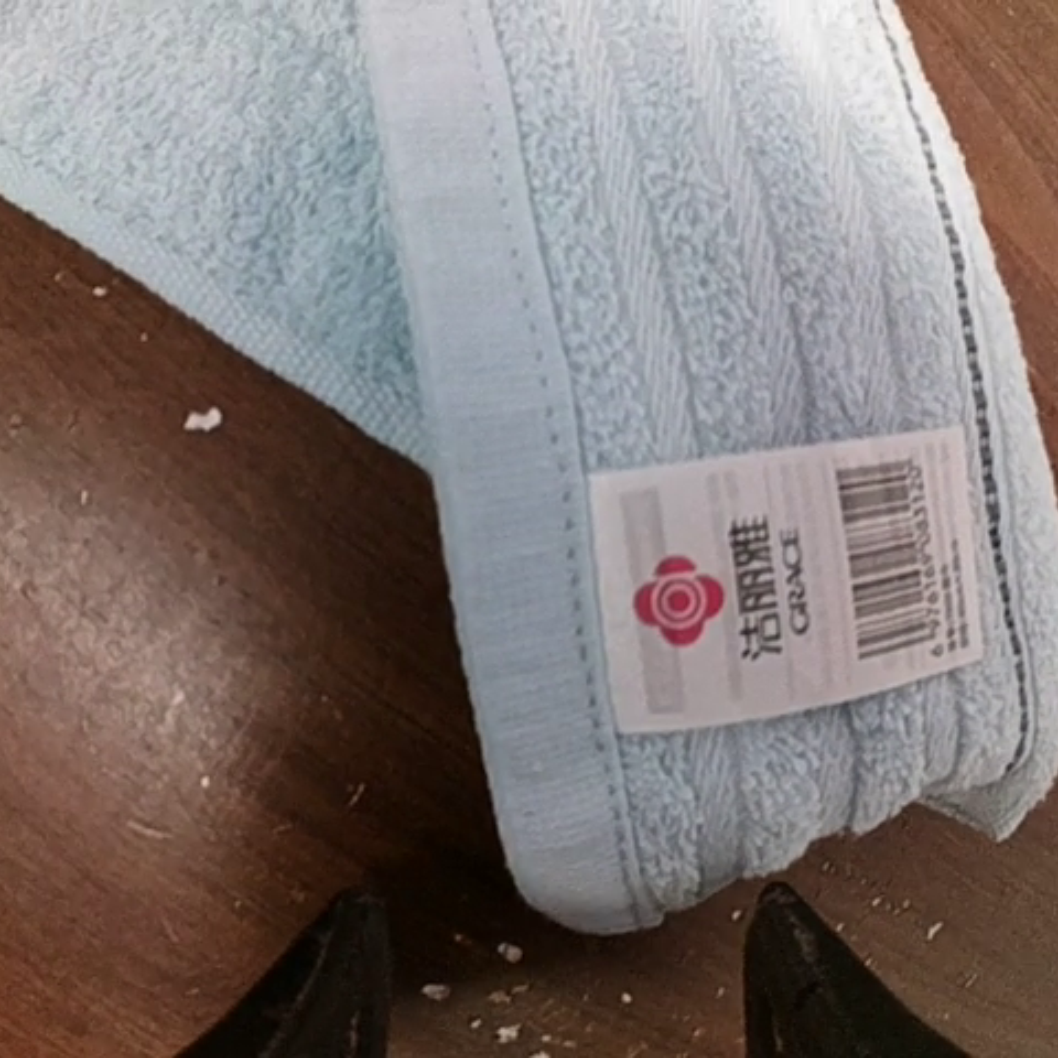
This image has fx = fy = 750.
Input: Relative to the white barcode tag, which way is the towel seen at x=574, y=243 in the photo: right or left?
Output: left
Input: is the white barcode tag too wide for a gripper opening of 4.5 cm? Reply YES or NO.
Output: NO
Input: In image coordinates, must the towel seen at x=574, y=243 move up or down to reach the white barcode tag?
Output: down
